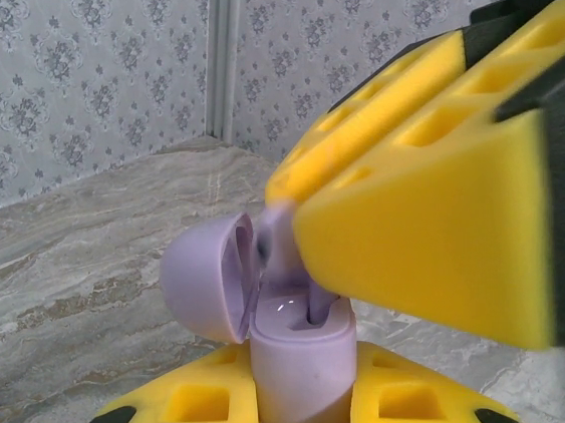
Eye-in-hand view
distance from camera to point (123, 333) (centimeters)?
37.5
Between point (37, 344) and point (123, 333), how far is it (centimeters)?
7.1
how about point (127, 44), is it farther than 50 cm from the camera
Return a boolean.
True
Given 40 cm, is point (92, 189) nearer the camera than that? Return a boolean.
False
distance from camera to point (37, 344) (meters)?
0.354
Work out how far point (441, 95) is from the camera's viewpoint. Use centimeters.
6.7
